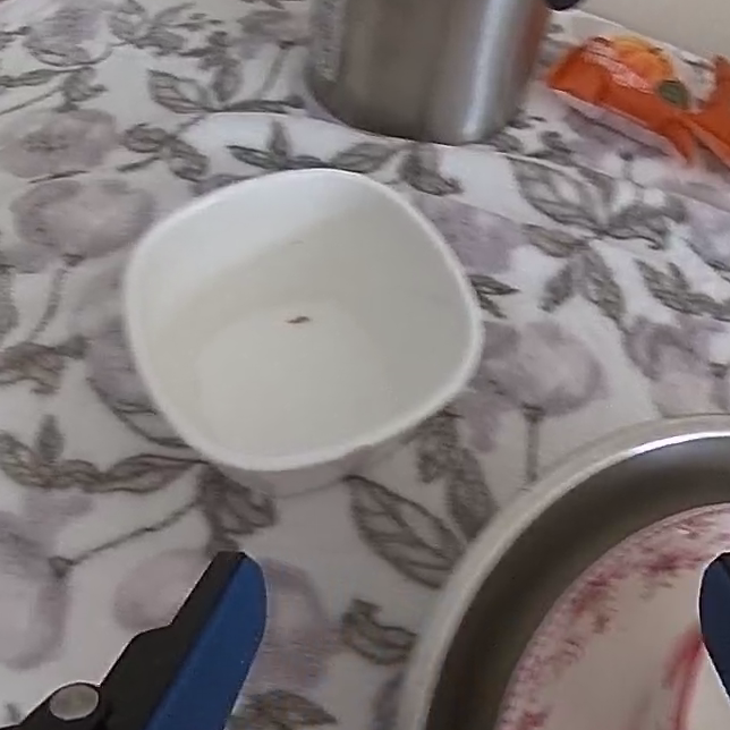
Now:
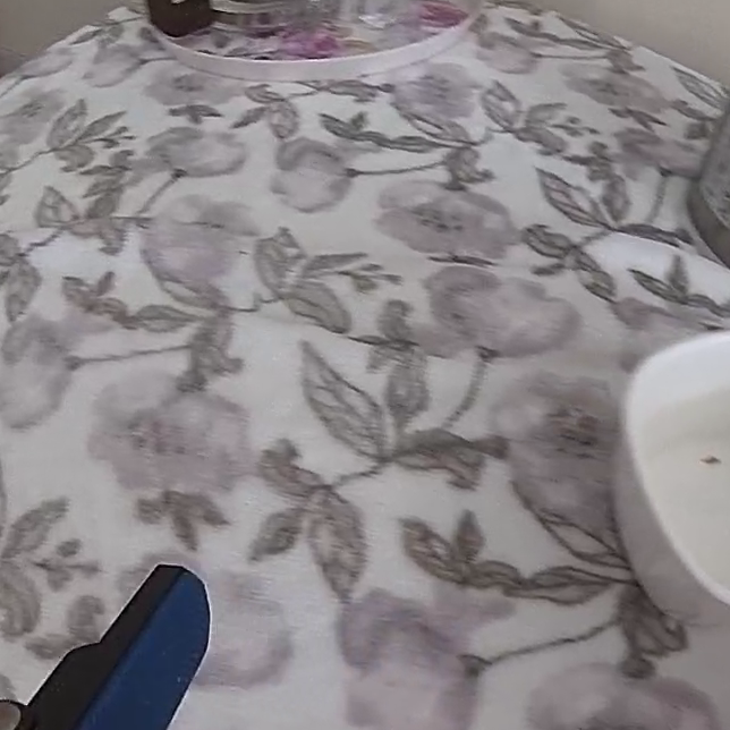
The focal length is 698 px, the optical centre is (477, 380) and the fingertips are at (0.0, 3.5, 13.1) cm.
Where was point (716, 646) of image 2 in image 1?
[313, 517]
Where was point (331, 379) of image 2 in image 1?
out of view
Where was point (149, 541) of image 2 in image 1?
out of view
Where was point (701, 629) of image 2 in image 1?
[291, 500]
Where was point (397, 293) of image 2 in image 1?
out of view
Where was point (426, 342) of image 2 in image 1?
[19, 262]
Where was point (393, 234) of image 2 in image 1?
[4, 167]
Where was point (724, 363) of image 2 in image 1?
[262, 212]
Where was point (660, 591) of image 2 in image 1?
[215, 463]
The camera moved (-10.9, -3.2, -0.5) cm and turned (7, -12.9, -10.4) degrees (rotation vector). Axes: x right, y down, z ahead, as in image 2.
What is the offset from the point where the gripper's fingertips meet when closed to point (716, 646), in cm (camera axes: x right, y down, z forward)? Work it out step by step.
Same point in image 1: (313, 517)
Lens distortion: too large to triangulate
Depth ~ 24.8 cm
Right of the camera ~ 9.4 cm
Down from the camera ~ 10.4 cm
From the fingertips = (right, down, depth) - fingertips = (9.4, 10.4, 24.8) - (0.0, 3.5, 13.1) = (9.4, 6.9, 11.7) cm
If I closed now, would that point be between the fingertips? no
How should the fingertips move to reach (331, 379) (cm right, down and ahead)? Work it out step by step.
Same point in image 1: out of view, so can't triangulate
Depth ~ 29.3 cm
Right of the camera = (x - centre x) * depth / focal length = (331 - 477) * 29.3 / 698 = -6.1 cm
Down from the camera = (y - centre y) * depth / focal length = (379 - 380) * 29.3 / 698 = 0.0 cm
From the fingertips = (right, down, depth) - fingertips = (-6.1, 0.0, 29.3) - (0.0, 3.5, 13.1) = (-6.1, -3.5, 16.2) cm
If I closed now, would that point be between the fingertips? no
